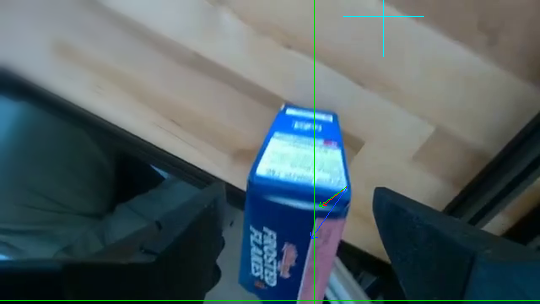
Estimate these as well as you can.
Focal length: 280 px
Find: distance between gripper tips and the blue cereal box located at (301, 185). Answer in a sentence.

Right now, the blue cereal box located at (301, 185) is 5 mm from the gripper tips.

